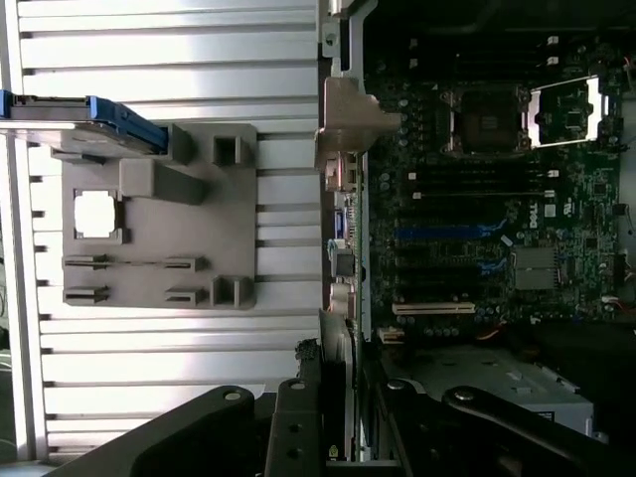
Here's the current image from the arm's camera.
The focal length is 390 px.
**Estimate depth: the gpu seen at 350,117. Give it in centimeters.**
Close to 12.2 centimeters.

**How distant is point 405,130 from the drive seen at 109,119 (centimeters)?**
Looks like 27.9 centimeters.

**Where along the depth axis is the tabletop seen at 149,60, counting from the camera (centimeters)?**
About 43.4 centimeters from the camera.

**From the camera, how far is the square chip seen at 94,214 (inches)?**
Its depth is about 16.6 inches.

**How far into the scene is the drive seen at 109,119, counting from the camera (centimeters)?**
Estimated at 28.8 centimeters.

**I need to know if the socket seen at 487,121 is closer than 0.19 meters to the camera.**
no

